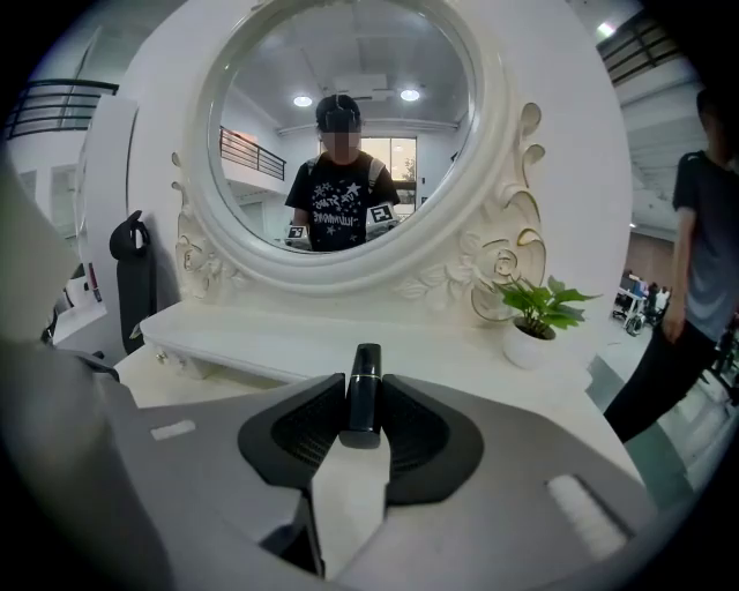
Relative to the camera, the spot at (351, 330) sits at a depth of 9.3 in.
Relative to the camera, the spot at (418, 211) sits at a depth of 7.2 in.
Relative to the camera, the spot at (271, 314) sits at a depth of 10.6 in.
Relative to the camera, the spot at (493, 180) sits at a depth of 6.0 in.
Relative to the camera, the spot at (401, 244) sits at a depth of 7.6 in.
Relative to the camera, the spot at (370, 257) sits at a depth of 8.0 in.
